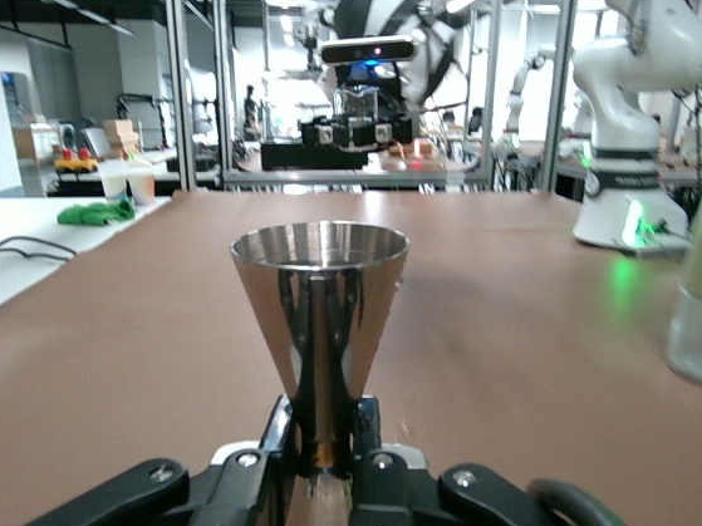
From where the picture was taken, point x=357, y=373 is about 12.9cm away.
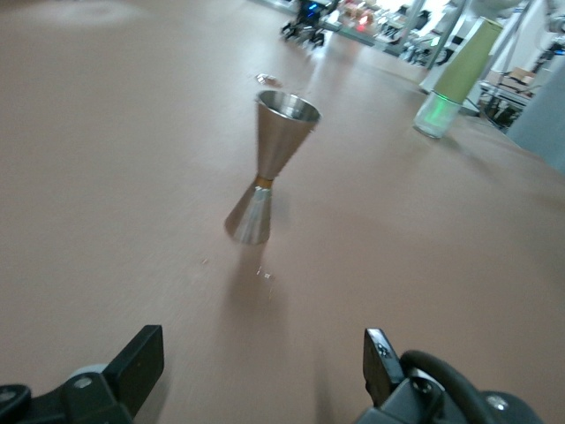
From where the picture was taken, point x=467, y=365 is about 26.3cm away.
